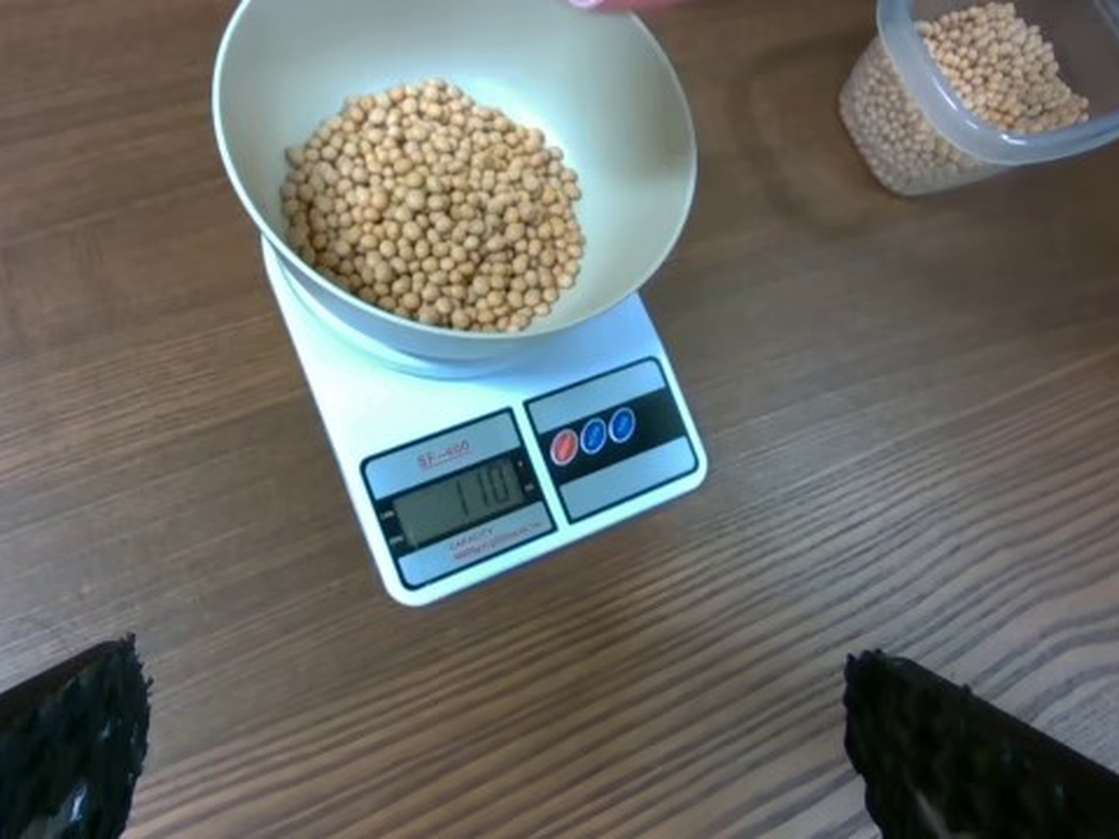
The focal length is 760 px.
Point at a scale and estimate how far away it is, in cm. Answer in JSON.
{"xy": [509, 453], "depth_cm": 31.7}
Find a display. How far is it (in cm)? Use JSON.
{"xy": [448, 504], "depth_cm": 30.7}
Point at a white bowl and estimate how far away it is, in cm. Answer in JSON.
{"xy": [567, 66], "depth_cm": 31.4}
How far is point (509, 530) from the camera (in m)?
0.311
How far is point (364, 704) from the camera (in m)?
0.296
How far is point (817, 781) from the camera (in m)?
0.327
